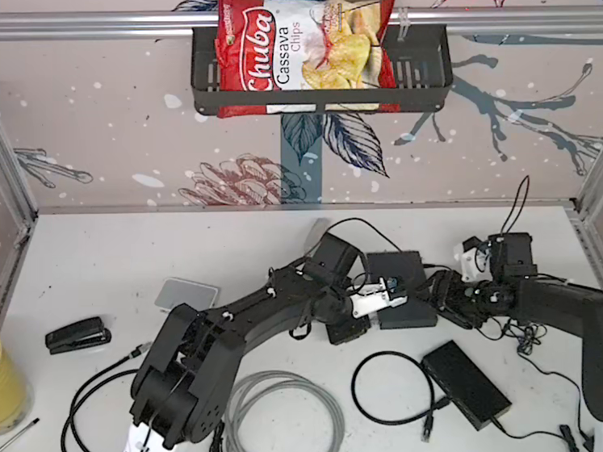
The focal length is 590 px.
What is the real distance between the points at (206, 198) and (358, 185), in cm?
32.6
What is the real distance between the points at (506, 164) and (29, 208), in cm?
100.4
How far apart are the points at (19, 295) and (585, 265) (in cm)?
109.0
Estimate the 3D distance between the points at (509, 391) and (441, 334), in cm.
14.8
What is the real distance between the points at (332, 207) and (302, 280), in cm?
48.4
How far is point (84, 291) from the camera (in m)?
1.099
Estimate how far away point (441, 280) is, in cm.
96.7
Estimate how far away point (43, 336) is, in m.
1.018
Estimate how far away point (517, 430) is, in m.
0.916
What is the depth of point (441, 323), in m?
1.044
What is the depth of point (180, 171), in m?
1.217
